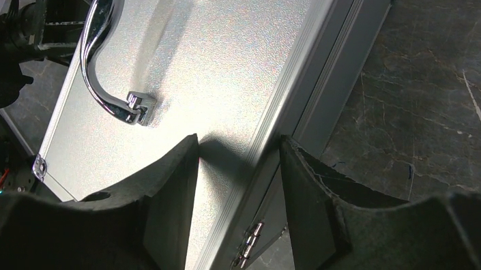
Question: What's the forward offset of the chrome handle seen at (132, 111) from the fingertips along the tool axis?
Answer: It's 2.0cm.

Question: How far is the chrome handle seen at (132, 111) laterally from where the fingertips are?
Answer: From here, 5.9cm to the left.

